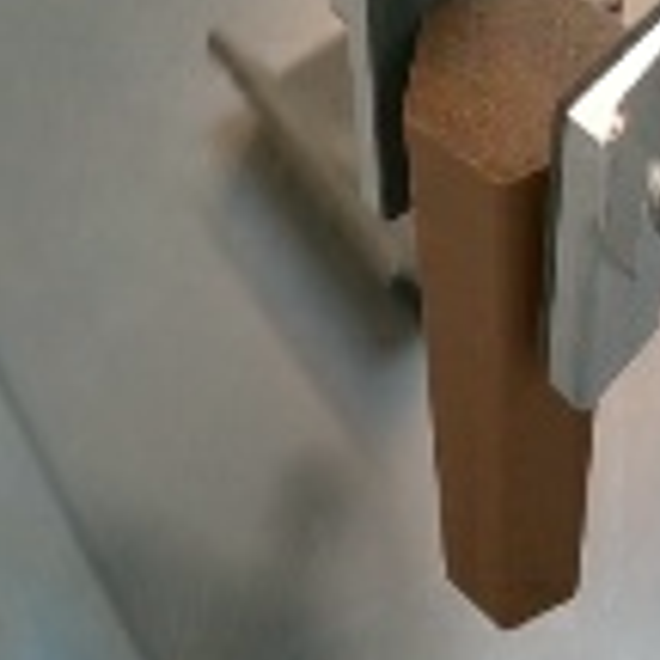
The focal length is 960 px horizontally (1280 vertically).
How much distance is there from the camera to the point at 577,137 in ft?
0.353

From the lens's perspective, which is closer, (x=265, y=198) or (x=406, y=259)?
(x=406, y=259)

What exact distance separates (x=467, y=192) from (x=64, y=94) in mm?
343

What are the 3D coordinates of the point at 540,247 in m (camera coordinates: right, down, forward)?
(0.029, -0.008, 0.129)

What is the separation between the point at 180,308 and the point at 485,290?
255mm

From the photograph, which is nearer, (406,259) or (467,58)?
(467,58)

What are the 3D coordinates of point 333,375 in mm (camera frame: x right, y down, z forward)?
(2, 13, 357)

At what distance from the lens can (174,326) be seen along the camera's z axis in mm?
373

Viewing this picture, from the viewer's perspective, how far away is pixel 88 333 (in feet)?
1.229

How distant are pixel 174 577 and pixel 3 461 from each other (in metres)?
0.061

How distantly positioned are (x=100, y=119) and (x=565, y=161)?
0.345 m

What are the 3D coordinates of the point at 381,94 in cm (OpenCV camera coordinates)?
(0.8, -2.6, 14.4)

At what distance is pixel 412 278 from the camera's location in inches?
13.21

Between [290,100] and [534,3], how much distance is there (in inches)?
9.61

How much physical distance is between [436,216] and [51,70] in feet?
1.141

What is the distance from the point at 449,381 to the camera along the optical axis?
0.510 ft

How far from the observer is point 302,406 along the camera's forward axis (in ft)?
1.153

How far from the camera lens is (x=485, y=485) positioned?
0.536 ft

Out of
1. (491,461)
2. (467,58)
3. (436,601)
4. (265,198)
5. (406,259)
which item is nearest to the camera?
(467,58)

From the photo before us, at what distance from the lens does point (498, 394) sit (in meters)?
0.146

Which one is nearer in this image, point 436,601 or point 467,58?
point 467,58

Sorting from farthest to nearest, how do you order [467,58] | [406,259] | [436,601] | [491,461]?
[406,259], [436,601], [491,461], [467,58]

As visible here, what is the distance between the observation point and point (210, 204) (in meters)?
0.402
